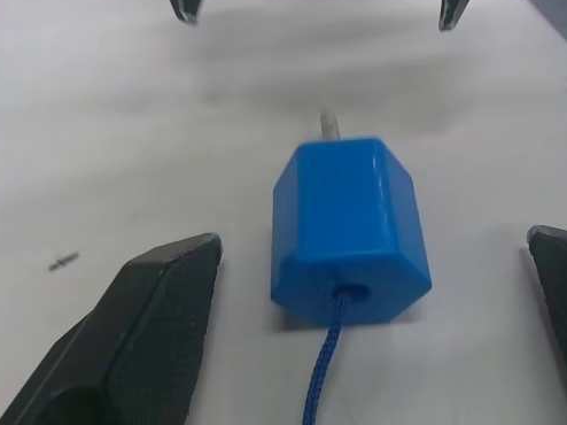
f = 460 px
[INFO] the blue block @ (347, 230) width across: 30 mm.
